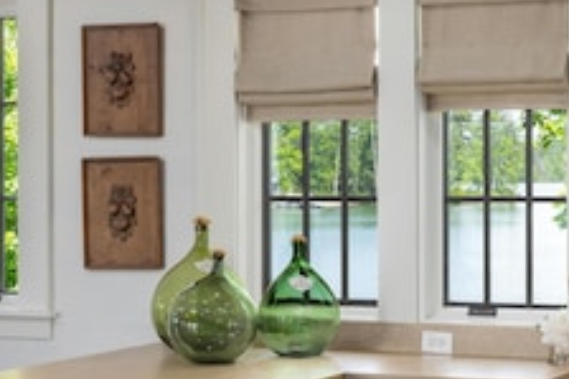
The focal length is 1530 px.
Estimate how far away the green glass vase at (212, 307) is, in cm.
488.3
